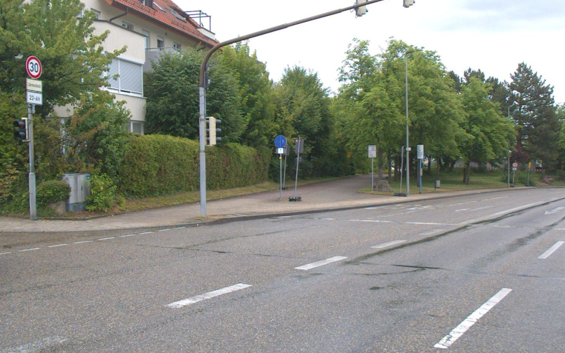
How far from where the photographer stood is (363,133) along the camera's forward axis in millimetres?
37155

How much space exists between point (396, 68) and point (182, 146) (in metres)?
17.4

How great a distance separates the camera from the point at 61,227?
1507 centimetres

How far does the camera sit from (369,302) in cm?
667

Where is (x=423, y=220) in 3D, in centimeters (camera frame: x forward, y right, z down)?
(1783, 442, 133)

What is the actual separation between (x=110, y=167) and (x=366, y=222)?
8.41m

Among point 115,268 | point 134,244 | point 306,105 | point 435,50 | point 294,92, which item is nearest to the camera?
point 115,268

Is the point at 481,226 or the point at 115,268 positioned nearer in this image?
the point at 115,268

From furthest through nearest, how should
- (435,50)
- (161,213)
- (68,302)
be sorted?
(435,50) → (161,213) → (68,302)

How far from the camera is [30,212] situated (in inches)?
636

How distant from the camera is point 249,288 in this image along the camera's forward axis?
751 centimetres

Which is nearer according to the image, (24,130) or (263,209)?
(24,130)

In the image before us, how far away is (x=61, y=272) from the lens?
353 inches

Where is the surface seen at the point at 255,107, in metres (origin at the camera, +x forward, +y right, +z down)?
(36.15, -1.72, -4.20)

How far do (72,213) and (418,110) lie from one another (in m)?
30.2

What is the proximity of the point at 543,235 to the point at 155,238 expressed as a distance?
9.13 meters

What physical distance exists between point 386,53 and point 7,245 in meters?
32.3

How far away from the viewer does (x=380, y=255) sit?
10417mm

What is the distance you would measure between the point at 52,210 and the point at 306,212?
9388mm

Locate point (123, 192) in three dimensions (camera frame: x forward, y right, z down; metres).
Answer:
(20.19, -5.66, 0.53)

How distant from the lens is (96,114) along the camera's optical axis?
749 inches

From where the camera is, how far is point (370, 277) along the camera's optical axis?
830 centimetres

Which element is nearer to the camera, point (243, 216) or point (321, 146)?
point (243, 216)
